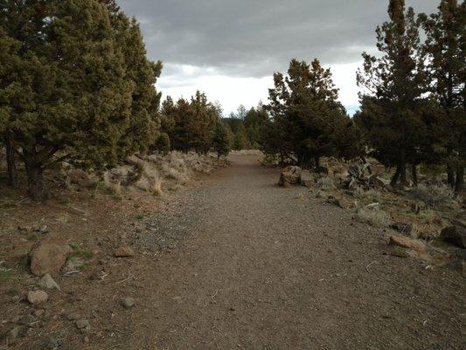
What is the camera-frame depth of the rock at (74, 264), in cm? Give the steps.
Edges: (65, 264), (83, 264)
Actual size across the line of sight ~ 32.5 cm
Size in pixels = 83 - 65 = 18 px
Focal length ~ 360 px
Distance from the camera = focal length * actual size / size in pixels = 360 * 32.5 / 18 = 650.0 cm
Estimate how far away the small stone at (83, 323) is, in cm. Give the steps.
Edges: (75, 324), (89, 324)
Actual size across the line of sight ~ 18.5 cm
Size in pixels = 89 - 75 = 14 px
Distance from the camera = focal length * actual size / size in pixels = 360 * 18.5 / 14 = 475.7 cm
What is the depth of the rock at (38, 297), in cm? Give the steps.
Edges: (26, 297), (48, 297)
Actual size across the line of sight ~ 31.7 cm
Size in pixels = 48 - 26 = 22 px
Distance from the camera = focal length * actual size / size in pixels = 360 * 31.7 / 22 = 518.7 cm
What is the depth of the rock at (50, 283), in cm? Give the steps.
Edges: (37, 283), (57, 283)
Actual size across the line of sight ~ 31.6 cm
Size in pixels = 57 - 37 = 20 px
Distance from the camera = focal length * actual size / size in pixels = 360 * 31.6 / 20 = 568.8 cm
